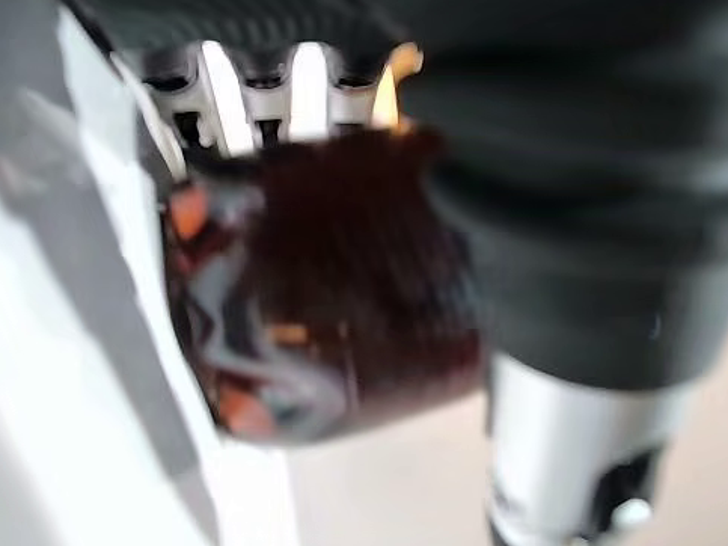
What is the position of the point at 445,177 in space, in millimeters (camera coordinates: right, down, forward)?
(11, -13, 69)

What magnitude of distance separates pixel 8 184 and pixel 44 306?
20 mm

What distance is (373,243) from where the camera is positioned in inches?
4.56

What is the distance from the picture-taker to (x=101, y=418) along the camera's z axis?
84 mm

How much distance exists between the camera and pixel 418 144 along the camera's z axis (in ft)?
0.410

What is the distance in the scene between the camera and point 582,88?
5.4cm

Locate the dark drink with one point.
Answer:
(338, 297)

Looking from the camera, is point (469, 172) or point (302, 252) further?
point (302, 252)

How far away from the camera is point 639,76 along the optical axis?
0.052 m

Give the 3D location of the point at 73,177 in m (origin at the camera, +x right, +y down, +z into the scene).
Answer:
(-0.057, -0.019, 0.092)

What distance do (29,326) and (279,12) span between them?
6.1 centimetres

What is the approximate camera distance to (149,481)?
9.8cm

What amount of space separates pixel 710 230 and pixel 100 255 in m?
0.100

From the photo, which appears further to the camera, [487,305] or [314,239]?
[314,239]

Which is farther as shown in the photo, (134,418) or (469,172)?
(134,418)

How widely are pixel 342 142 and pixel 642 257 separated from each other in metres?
0.080

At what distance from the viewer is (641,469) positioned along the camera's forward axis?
0.240 feet

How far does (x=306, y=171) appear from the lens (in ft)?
0.404
